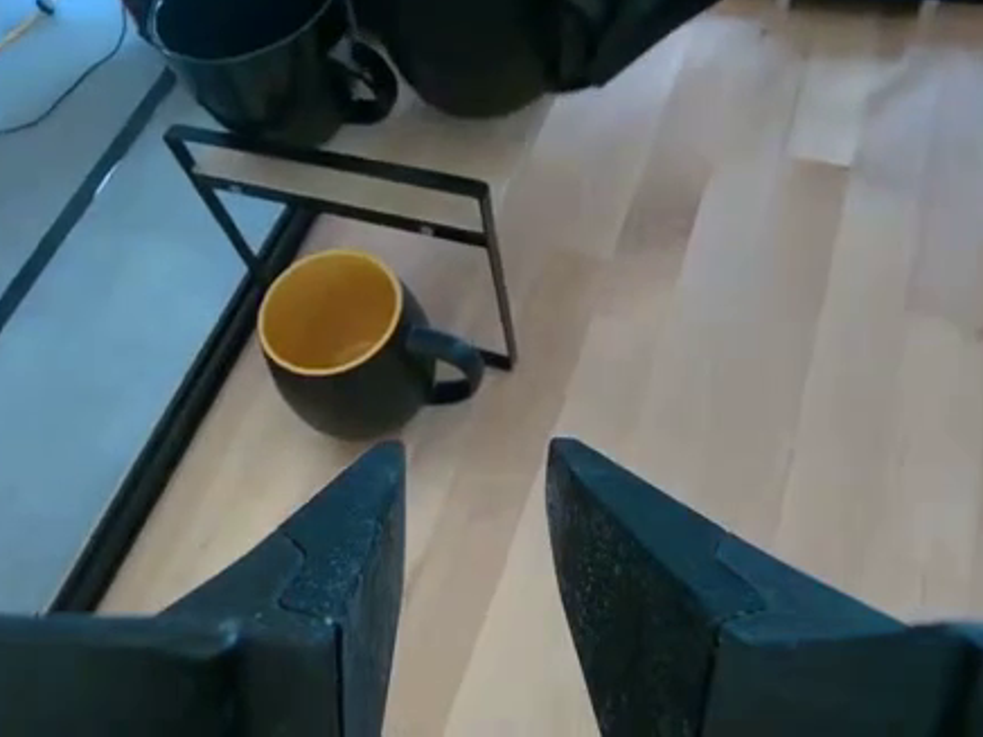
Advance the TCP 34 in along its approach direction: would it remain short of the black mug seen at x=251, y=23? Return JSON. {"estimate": false}
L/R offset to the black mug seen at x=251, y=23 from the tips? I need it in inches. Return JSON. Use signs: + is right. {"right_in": -3.9}
